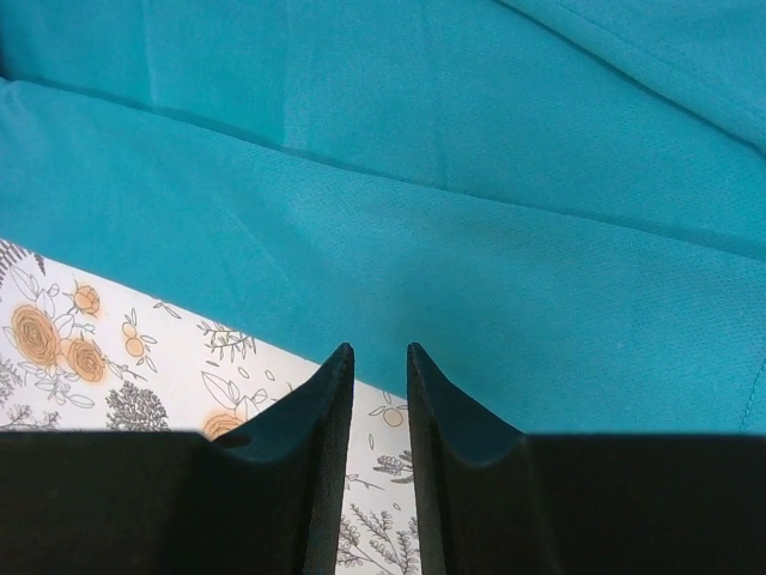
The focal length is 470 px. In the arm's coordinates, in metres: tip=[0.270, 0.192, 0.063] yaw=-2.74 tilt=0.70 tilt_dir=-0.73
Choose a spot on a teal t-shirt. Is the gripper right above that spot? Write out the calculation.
Teal t-shirt: pixel (419, 181)
Where the gripper would land: (421, 311)
Error right in the picture: about -0.001 m
Error up in the picture: about 0.053 m
Picture right, in the arm's axes = (cos(yaw), sin(yaw)) = (cos(-2.74), sin(-2.74)) = (-0.920, -0.391)
Picture up, in the arm's axes = (-sin(yaw), cos(yaw)) = (0.391, -0.920)
Move = error right * picture right + error up * picture up = -0.001 * (-0.920, -0.391) + 0.053 * (0.391, -0.920) = (0.022, -0.048) m
Goal = tip + move = (0.270, 0.192) + (0.022, -0.048) = (0.292, 0.144) m
Length of the move = sqrt(0.022^2 + (-0.048)^2) = 0.053 m
Lined up (within 0.02 m)? 0.053 >= 0.02, so no
